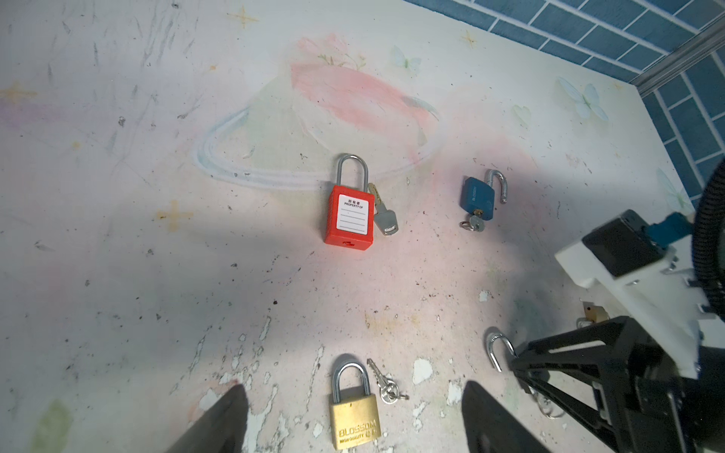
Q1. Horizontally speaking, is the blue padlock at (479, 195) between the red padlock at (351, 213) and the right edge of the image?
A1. Yes

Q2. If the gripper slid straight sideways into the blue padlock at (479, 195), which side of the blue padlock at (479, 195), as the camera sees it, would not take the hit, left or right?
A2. Right

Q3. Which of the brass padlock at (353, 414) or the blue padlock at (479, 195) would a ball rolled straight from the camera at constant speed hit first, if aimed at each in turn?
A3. The brass padlock

